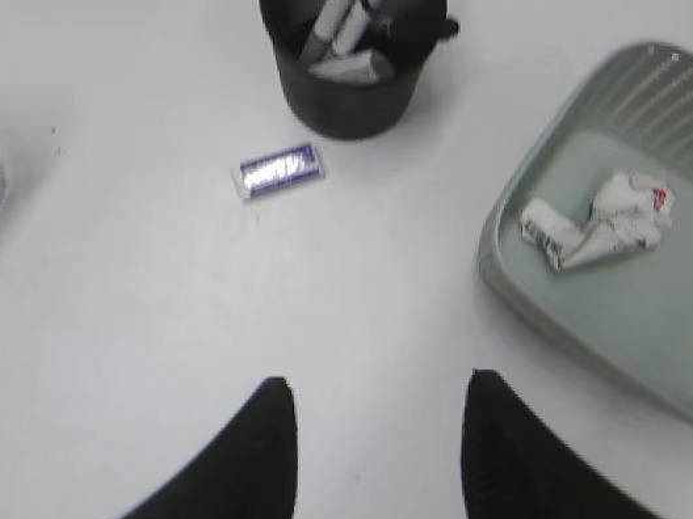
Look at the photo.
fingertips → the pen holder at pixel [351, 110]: 24 cm
